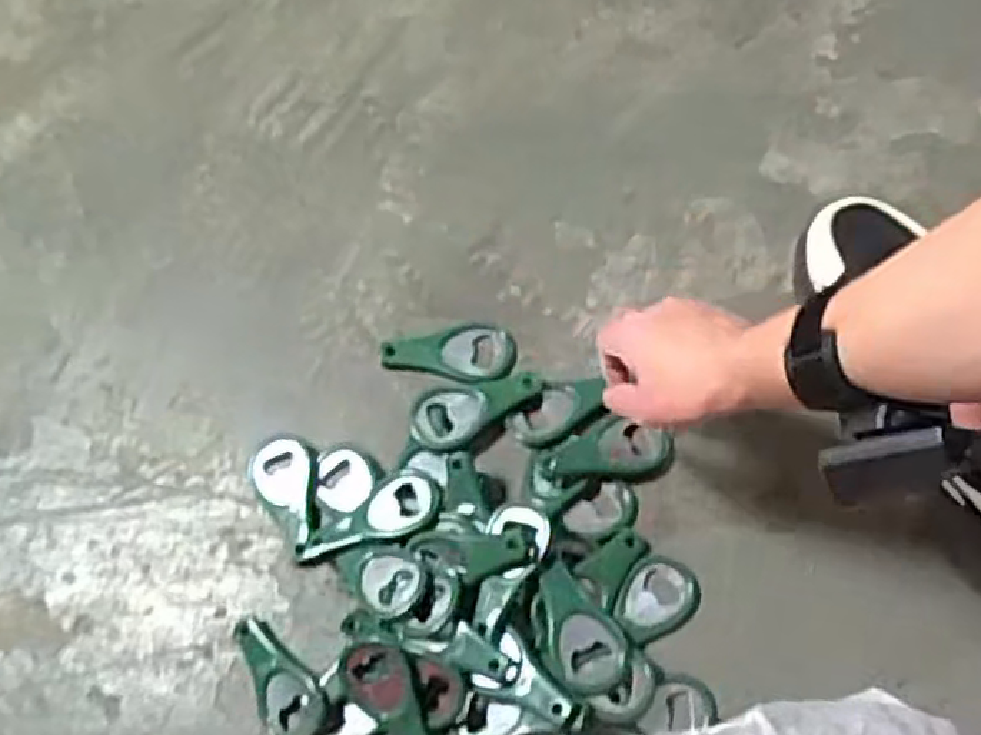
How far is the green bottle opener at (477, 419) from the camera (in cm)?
69.4
